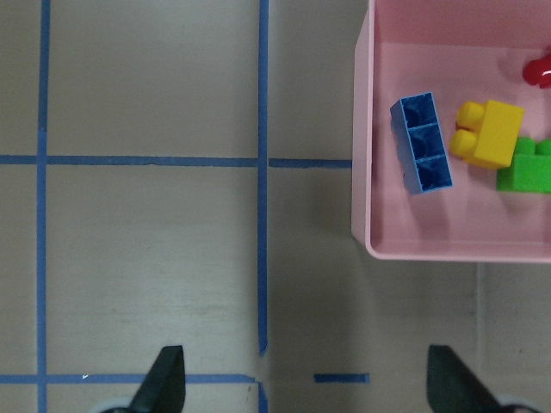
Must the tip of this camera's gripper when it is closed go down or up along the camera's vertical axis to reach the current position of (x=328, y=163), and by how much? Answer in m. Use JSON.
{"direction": "up", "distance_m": 0.106}

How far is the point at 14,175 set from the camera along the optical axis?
0.433m

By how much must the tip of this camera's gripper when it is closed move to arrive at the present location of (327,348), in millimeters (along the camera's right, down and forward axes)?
(42, 97, 276)

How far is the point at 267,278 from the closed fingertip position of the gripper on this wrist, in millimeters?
278

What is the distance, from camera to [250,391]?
0.435m

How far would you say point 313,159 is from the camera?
43.9 cm

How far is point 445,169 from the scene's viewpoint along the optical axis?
389mm

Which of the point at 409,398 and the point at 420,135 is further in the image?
the point at 409,398

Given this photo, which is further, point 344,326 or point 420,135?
point 344,326

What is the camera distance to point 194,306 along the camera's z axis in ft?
1.426

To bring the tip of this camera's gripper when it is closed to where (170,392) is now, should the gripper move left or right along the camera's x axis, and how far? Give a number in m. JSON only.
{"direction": "left", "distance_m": 0.046}

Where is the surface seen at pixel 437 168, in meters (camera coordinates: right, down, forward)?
(0.158, -0.039, 0.394)

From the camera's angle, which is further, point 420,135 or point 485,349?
point 485,349

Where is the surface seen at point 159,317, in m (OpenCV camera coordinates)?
(-0.128, 0.119, 0.434)

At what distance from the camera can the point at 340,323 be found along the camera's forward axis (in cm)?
43.7

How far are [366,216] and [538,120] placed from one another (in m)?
0.262

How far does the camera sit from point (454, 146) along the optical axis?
42.1cm

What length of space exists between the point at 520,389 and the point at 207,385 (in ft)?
1.133

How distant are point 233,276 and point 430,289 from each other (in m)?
0.217

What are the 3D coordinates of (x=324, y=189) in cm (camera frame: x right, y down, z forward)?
(5.1, -2.0, 43.8)

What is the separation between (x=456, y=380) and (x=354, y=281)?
12.52 inches

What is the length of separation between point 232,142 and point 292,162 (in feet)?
0.225

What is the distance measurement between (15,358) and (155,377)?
41.3cm

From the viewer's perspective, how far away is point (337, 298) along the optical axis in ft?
1.434

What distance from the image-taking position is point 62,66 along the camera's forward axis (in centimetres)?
43.5
